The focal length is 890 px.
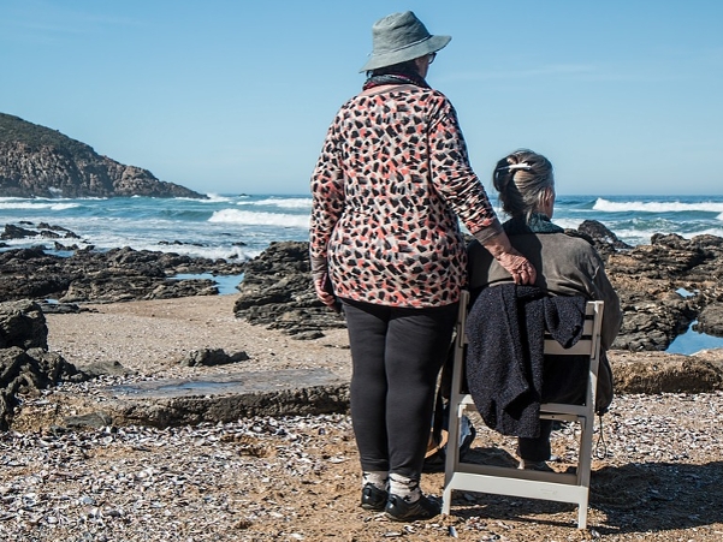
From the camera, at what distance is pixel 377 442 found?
144 inches

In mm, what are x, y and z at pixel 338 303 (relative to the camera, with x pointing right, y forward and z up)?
(-98, 3800, -139)

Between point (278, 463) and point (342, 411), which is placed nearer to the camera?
point (278, 463)

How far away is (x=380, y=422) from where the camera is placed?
3.64 metres

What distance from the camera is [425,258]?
3.33 m

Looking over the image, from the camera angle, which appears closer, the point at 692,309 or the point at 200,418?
the point at 200,418

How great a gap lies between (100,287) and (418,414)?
14425 mm

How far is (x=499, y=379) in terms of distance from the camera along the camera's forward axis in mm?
3415

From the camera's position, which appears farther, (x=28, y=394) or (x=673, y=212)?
(x=673, y=212)

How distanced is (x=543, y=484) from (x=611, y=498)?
2.26ft

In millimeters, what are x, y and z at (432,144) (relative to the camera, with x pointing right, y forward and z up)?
(262, 3284, 467)

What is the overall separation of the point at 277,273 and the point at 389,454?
13.1 m

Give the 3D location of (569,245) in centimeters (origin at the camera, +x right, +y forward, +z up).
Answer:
(81, 350, 10)

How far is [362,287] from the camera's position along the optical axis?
344 cm

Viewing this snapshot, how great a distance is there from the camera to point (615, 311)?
11.6 ft

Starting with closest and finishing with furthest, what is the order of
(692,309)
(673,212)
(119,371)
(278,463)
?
(278,463) → (119,371) → (692,309) → (673,212)

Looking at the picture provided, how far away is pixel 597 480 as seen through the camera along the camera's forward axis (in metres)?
4.29

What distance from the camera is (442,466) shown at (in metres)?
4.26

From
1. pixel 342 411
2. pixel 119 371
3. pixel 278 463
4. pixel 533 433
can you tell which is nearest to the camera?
pixel 533 433

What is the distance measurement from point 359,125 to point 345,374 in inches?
110

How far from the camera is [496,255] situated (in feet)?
11.0

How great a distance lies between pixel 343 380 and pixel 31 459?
2.00 m

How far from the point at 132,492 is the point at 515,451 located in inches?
81.6
